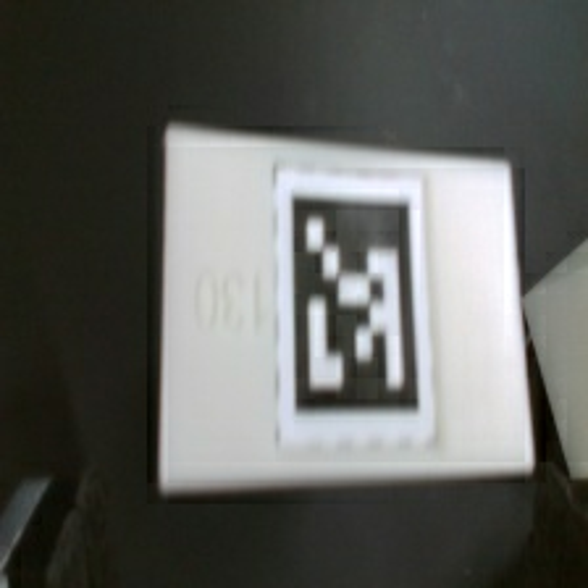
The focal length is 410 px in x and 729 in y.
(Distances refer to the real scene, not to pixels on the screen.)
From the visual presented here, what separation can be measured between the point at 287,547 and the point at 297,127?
0.350 ft

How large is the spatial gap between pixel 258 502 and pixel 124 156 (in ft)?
0.33

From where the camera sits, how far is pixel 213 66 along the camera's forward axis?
0.19 meters

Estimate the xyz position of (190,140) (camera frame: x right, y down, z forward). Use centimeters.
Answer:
(-1.8, -1.4, 6.9)

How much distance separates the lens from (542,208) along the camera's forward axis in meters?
0.22

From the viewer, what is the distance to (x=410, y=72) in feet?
0.70

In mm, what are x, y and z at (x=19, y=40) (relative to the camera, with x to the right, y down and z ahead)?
(-118, -59, 176)

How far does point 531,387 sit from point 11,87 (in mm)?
250

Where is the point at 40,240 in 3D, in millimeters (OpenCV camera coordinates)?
(-104, -11, 168)

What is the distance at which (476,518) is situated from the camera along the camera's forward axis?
7.54 inches

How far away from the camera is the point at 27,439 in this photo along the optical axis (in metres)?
0.16

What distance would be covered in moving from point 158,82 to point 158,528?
108mm

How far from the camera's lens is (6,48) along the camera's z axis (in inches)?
6.86

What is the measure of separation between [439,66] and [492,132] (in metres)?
0.03

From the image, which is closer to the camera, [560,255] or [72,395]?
[72,395]

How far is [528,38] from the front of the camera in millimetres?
230

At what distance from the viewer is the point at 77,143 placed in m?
0.18

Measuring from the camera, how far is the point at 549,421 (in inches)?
8.12

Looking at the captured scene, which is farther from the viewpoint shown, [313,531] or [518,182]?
[518,182]

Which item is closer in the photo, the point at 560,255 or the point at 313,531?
the point at 313,531

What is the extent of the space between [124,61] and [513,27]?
20.1cm
